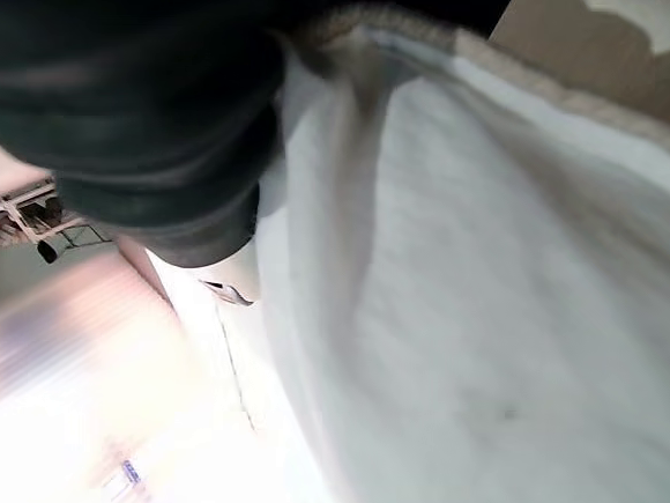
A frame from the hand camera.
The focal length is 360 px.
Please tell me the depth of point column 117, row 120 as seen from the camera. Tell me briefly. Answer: In this image, the depth of point column 117, row 120 is roughly 3 in.
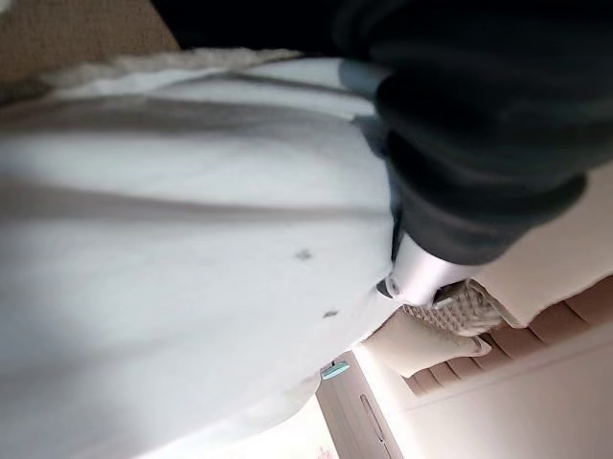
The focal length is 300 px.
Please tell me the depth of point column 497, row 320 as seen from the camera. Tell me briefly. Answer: In this image, the depth of point column 497, row 320 is roughly 39 in.
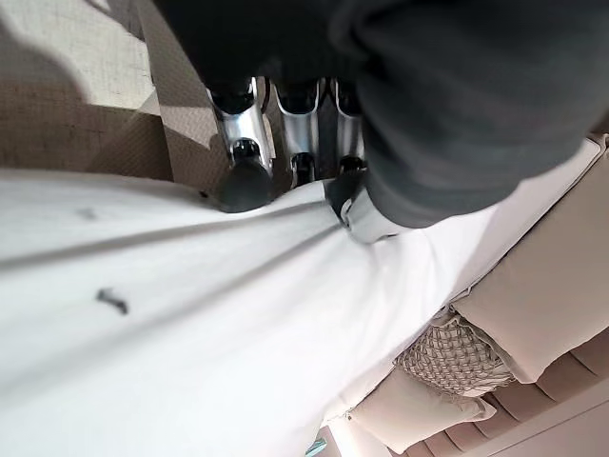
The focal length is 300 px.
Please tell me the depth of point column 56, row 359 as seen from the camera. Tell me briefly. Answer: In this image, the depth of point column 56, row 359 is roughly 4 in.
